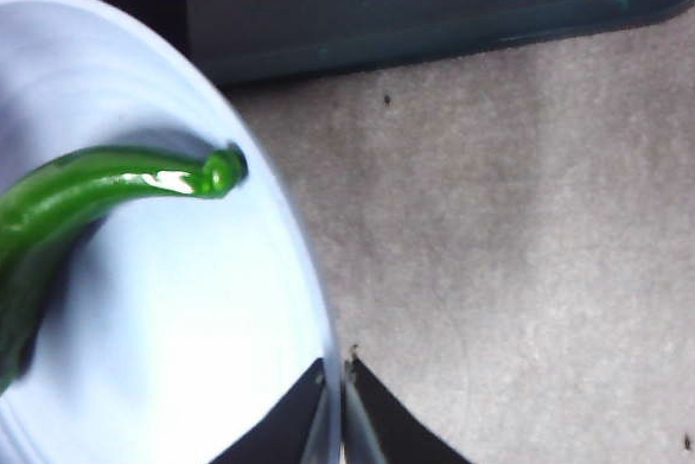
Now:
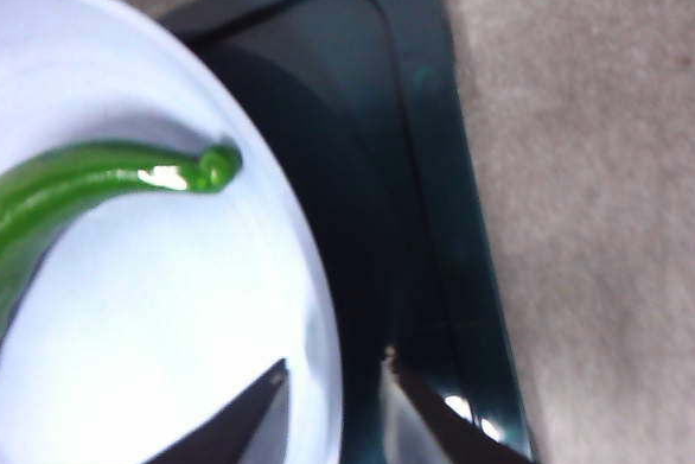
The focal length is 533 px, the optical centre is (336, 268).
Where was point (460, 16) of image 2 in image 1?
out of view
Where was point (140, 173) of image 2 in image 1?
moved
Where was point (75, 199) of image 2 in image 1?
moved
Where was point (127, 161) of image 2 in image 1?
moved
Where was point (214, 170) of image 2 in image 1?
moved
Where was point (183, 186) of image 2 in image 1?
moved
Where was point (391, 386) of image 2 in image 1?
on the gripper
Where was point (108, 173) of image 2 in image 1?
moved
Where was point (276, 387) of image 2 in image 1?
on the gripper
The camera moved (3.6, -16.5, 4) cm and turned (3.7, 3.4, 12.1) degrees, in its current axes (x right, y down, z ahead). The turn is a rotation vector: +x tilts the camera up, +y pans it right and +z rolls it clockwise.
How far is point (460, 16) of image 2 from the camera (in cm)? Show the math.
Match in image 1: out of view, so can't triangulate
Depth by eye ≈ 12.2 cm
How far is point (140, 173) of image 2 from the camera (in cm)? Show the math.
Match in image 1: it moved, so can't triangulate
Depth by eye ≈ 13.7 cm
